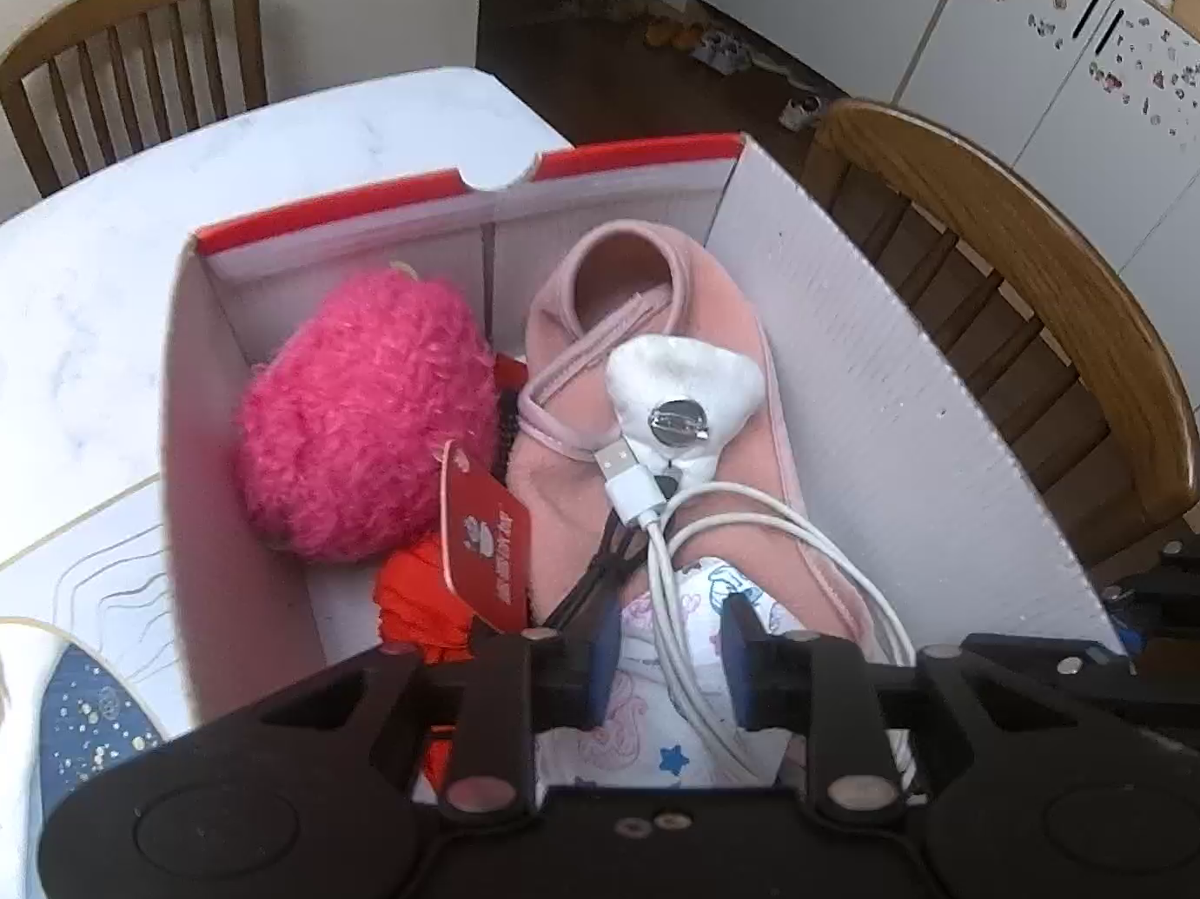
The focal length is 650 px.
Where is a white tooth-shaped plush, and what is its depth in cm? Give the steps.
Position in the image: (652, 372)
Edges: (610, 354), (733, 437)
Size in the image = √((733 - 610)² + (437 - 354)²) = 148 px
Real size ≈ 4.9 cm
Depth = focal length × real size / size in the image = 650 × 4.9 / 148 = 21.5 cm
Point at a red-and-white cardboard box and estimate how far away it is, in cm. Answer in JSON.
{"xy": [912, 481], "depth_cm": 20.8}
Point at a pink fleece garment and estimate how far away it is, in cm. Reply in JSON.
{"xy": [633, 278], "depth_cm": 24.2}
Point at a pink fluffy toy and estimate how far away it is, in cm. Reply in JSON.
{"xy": [348, 419], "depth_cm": 15.3}
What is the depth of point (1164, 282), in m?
1.220
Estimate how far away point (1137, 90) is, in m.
1.042
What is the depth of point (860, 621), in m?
0.191
